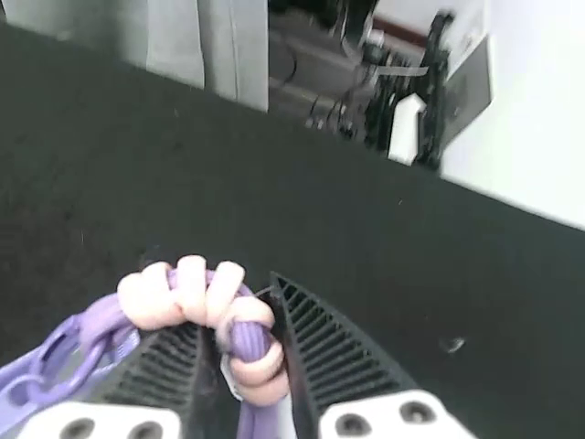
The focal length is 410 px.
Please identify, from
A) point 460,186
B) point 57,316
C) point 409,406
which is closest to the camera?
point 409,406

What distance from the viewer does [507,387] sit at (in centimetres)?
34.2

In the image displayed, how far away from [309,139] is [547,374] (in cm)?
29.4

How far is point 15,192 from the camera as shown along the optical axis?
0.32 m

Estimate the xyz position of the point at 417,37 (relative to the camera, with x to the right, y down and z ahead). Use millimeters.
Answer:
(482, -654, 1544)

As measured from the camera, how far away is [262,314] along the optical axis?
4.35 inches

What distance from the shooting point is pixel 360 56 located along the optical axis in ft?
4.93

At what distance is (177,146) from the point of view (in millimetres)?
370

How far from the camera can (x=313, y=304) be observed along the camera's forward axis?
0.11 metres

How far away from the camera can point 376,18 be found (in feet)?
5.15

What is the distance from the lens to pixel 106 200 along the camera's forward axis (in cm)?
33.7

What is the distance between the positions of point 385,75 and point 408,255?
3.671ft

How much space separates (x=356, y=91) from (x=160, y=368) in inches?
57.06

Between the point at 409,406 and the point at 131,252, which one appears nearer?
the point at 409,406

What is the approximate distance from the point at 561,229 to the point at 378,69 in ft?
3.67

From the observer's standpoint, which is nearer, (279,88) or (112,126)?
(112,126)

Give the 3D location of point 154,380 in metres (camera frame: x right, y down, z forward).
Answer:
(-0.028, 0.035, 0.088)
